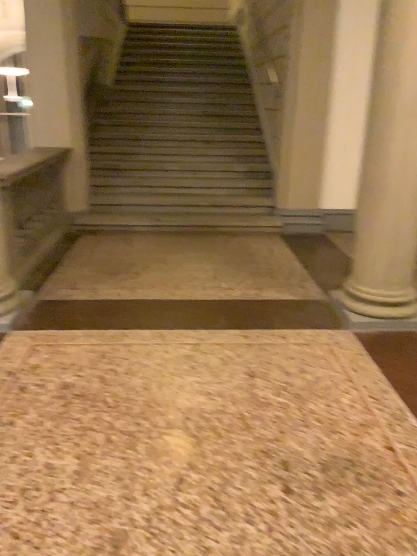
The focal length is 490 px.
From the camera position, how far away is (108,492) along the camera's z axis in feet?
5.97

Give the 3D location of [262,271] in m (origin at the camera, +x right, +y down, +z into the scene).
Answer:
(0.45, -0.05, 4.14)

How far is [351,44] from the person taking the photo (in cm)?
291

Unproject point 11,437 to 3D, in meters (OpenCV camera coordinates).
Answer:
(-0.84, 0.68, 2.10)

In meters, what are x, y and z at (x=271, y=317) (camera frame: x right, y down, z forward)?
(0.42, 0.27, 3.30)

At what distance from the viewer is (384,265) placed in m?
3.20

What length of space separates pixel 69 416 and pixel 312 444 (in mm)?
1092

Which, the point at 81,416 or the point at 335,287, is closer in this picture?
the point at 81,416

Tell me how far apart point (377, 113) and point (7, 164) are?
303cm

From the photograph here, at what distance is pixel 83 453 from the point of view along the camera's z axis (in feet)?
6.61

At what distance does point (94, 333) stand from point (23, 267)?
111cm

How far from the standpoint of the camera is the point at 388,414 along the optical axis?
2330mm

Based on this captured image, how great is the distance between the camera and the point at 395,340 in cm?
303

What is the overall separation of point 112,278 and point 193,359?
4.69 ft

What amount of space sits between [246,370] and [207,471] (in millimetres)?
806

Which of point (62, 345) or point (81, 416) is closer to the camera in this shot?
point (81, 416)

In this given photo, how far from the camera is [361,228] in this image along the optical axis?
320cm

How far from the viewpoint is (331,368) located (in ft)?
8.91

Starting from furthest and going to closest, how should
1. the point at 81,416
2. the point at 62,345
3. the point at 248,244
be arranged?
the point at 248,244, the point at 62,345, the point at 81,416

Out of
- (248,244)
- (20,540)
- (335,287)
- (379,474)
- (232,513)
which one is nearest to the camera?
(20,540)

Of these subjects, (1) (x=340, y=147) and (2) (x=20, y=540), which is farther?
(1) (x=340, y=147)

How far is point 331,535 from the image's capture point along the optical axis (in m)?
1.68

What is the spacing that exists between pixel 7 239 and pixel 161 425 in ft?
8.19
